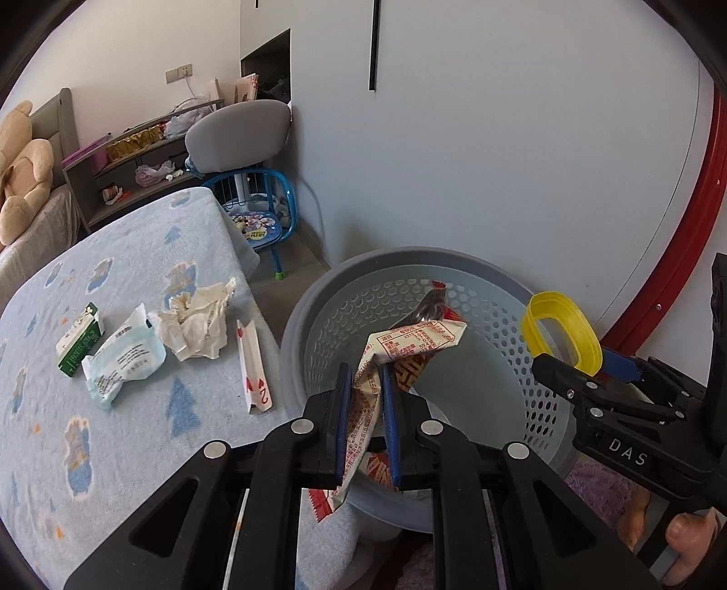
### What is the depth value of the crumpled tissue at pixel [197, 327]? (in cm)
19.7 centimetres

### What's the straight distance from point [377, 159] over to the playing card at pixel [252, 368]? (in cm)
47.9 centimetres

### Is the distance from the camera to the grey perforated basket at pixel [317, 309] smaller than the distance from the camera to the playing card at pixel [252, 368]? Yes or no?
no

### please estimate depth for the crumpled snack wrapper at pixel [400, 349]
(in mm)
108 millimetres

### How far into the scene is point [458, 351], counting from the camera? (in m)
0.354 metres

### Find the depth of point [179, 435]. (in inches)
6.5 inches

